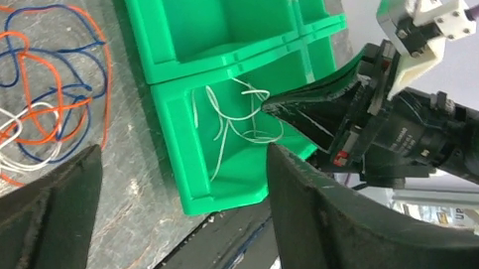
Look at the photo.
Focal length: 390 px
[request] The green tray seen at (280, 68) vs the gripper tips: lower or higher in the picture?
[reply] higher
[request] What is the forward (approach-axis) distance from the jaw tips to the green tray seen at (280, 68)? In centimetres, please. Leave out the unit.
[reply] 22.6
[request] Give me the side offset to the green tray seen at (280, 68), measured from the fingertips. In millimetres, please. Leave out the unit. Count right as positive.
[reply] 105
